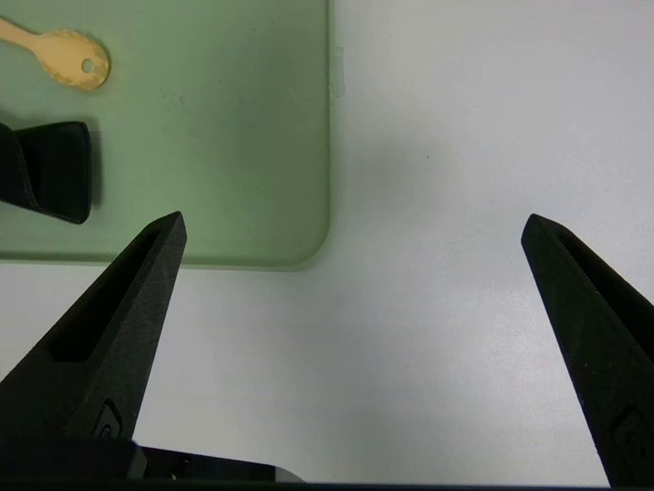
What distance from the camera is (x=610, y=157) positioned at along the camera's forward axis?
0.253 meters

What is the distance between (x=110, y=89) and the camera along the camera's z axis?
0.310 m

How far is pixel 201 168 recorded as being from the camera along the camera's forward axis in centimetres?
30.2

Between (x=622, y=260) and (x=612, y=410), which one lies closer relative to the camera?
(x=612, y=410)

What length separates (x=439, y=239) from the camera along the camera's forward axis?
0.276 meters

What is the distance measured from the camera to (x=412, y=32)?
269mm

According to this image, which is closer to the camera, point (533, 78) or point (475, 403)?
point (533, 78)

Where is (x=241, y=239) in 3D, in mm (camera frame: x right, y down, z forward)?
(-59, -4, 301)

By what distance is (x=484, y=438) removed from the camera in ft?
0.922

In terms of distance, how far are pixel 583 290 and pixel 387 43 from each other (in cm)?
22.6

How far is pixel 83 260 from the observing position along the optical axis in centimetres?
32.8

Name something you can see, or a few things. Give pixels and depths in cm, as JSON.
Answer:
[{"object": "long black pouch", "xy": [54, 168], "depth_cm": 29.8}, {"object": "yellow pasta spoon", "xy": [71, 62], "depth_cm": 30.7}]

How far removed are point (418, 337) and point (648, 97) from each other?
7.37 inches

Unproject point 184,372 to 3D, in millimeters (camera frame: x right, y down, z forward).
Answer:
(-105, 94, 321)

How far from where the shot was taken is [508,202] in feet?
0.872

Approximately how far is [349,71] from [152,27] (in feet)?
0.464

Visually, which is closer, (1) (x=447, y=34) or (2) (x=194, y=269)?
(1) (x=447, y=34)

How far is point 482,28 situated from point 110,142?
0.849 ft
